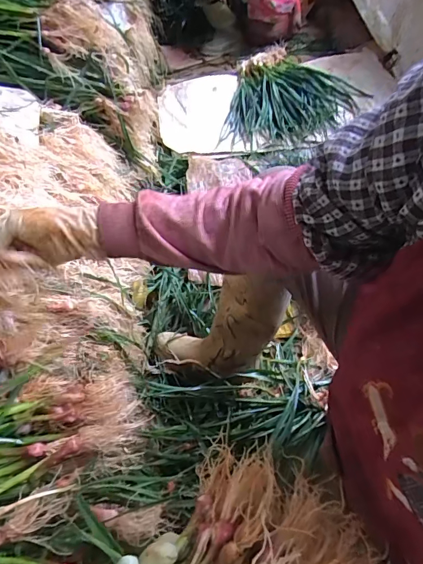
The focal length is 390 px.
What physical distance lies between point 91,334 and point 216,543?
1.322ft

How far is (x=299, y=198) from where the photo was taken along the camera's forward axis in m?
0.335

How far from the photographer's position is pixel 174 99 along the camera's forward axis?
154.1 cm

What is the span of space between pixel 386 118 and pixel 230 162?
934 mm

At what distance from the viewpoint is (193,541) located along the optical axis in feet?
0.950

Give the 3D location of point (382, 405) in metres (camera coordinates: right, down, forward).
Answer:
(0.123, 0.089, 0.284)

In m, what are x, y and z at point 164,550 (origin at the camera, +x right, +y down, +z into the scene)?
(-0.031, 0.181, 0.266)

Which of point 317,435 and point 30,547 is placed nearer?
point 30,547

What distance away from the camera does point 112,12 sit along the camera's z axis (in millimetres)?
1234

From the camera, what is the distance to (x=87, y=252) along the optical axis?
447 millimetres

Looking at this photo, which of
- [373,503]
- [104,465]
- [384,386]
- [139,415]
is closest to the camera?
[384,386]

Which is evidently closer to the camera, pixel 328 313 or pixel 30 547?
pixel 30 547

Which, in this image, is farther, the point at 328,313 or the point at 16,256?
the point at 328,313

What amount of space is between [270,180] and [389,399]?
22.9cm

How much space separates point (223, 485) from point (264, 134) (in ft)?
4.066

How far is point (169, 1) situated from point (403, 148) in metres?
2.051

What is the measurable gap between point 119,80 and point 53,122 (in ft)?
0.709

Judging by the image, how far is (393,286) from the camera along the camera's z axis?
0.844 ft

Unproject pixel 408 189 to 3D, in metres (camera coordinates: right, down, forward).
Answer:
(0.123, -0.058, 0.247)

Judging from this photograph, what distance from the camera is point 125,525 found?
1.477 feet

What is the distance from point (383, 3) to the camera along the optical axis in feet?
4.450

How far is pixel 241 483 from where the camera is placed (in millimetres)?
305

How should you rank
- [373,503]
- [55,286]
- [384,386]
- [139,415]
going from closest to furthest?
1. [384,386]
2. [373,503]
3. [55,286]
4. [139,415]
